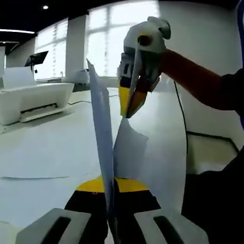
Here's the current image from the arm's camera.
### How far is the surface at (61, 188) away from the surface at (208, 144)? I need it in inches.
Around 91.0 inches, point to point.

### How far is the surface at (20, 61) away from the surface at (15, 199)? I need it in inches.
Around 234.0 inches, point to point.

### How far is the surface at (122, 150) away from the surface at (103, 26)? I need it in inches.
Around 119.5 inches, point to point.

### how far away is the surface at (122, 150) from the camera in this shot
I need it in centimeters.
That's 33.7 centimeters.

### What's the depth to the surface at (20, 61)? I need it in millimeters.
Approximately 3862 millimeters.

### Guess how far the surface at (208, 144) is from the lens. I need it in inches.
The camera is 74.4 inches from the surface at (208, 144).

